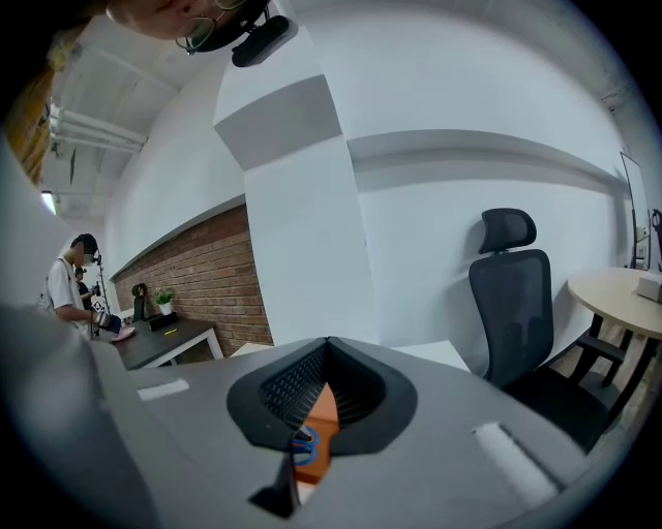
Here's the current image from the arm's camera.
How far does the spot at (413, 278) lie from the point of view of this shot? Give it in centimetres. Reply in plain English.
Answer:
Relative to the camera, the spot at (413, 278) sits at a depth of 60.8 centimetres.
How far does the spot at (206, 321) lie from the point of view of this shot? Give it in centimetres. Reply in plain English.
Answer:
Relative to the camera, the spot at (206, 321) sits at a depth of 91.2 centimetres.
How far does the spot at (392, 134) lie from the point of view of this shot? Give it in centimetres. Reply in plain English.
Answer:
Relative to the camera, the spot at (392, 134) sits at a depth of 42.9 centimetres.
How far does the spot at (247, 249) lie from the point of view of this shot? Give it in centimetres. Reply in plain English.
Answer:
Relative to the camera, the spot at (247, 249) sits at a depth of 77.2 centimetres.
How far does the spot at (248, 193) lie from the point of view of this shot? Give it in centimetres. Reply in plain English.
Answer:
Relative to the camera, the spot at (248, 193) sits at a depth of 52.6 centimetres.
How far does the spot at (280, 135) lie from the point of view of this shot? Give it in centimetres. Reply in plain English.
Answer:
Relative to the camera, the spot at (280, 135) sits at a depth of 42.4 centimetres.
